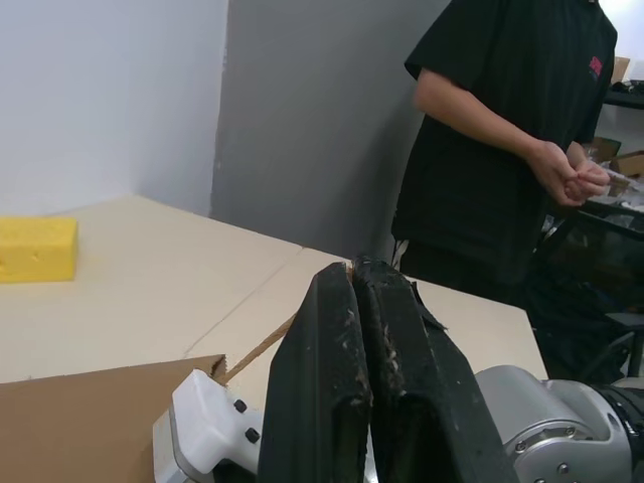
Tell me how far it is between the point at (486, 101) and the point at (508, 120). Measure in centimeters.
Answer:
Best guess: 6.0 centimeters.
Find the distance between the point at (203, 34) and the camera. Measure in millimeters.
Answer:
Maybe 857 millimeters.
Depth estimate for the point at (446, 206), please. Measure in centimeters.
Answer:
Somewhere near 86.1 centimeters.
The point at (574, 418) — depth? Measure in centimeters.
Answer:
Its depth is about 18.3 centimeters.
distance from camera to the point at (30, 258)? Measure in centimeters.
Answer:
Roughly 46.0 centimeters from the viewpoint.
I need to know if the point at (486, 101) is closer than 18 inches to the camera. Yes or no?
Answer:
No.
